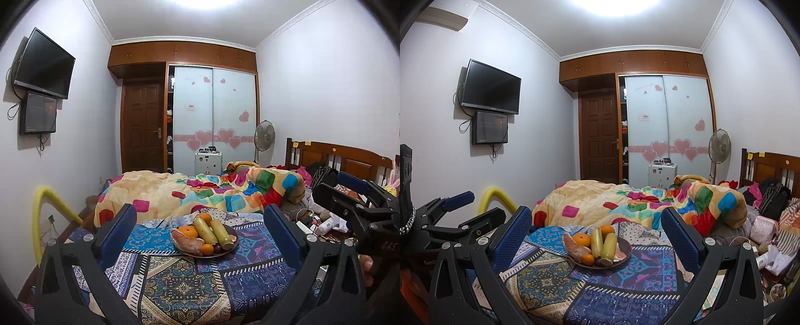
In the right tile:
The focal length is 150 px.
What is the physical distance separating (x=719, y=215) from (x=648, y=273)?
47.8 cm

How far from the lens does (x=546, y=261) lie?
0.381 metres

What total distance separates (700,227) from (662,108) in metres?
1.937

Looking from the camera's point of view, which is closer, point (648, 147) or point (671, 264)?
point (671, 264)

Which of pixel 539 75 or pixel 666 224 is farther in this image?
pixel 539 75

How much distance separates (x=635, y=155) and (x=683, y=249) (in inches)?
89.12

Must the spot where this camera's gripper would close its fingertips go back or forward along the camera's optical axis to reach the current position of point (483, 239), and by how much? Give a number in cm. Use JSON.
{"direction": "back", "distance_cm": 6.8}

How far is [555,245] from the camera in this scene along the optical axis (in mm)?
474

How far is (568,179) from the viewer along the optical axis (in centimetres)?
288.7

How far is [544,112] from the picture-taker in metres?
2.088

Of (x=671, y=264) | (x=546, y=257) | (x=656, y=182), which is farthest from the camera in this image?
(x=656, y=182)

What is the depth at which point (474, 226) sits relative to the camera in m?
0.093

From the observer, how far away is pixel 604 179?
302.1 centimetres

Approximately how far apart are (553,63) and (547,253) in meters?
2.742

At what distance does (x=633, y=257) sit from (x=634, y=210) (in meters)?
0.461

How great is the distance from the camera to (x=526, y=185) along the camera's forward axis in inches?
69.08

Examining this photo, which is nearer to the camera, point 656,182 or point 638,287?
point 638,287

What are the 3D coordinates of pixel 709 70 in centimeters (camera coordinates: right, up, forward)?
(181.4, 151.3, 159.8)

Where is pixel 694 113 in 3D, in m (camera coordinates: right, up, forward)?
(1.478, 0.781, 1.886)

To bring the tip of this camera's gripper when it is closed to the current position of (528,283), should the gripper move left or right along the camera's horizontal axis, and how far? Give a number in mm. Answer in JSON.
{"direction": "left", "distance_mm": 167}

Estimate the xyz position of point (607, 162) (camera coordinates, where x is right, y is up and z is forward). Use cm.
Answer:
(22.9, 6.4, 297.0)

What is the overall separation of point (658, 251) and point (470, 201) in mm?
497

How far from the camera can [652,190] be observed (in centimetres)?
122.6

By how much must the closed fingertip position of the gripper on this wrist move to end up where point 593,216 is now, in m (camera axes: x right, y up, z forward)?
(-0.013, -0.229, 0.657)

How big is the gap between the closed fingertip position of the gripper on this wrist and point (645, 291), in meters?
0.302

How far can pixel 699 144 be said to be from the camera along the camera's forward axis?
191.3cm

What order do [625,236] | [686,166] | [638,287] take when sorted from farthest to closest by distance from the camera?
1. [686,166]
2. [625,236]
3. [638,287]
